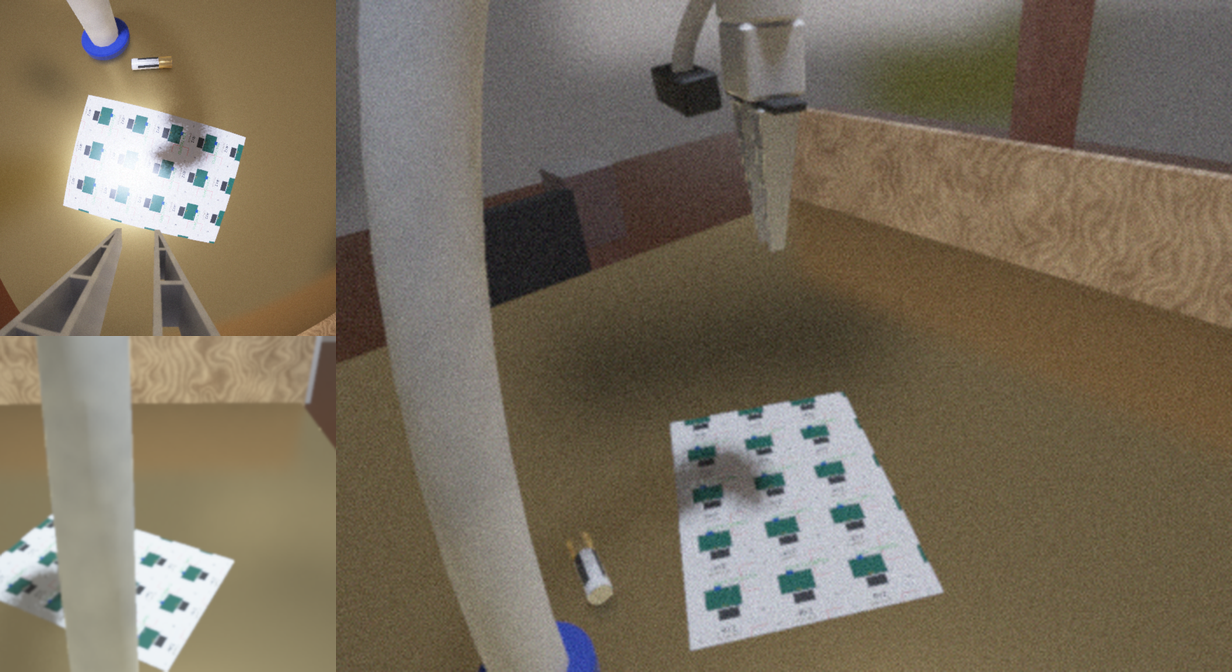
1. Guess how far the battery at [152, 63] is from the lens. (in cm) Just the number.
34.2
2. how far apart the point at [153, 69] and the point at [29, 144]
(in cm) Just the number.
27.5
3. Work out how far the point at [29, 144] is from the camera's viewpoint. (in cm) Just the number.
35.8
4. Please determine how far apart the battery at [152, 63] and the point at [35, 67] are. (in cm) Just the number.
23.8
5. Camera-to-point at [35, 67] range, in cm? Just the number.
34.4
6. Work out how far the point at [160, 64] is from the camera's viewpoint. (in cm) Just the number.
34.5
